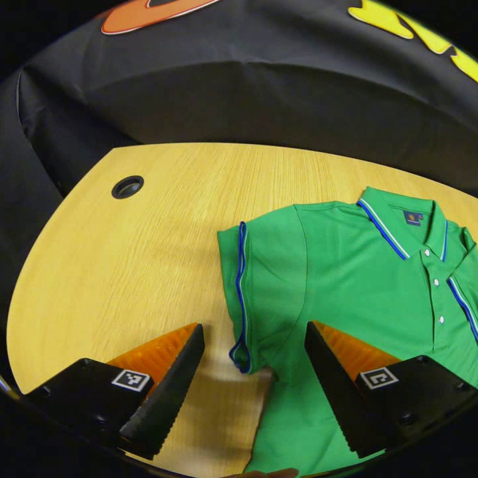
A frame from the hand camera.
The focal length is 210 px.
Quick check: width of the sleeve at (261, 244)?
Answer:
73 mm.
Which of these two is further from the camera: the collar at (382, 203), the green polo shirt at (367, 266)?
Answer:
The collar.
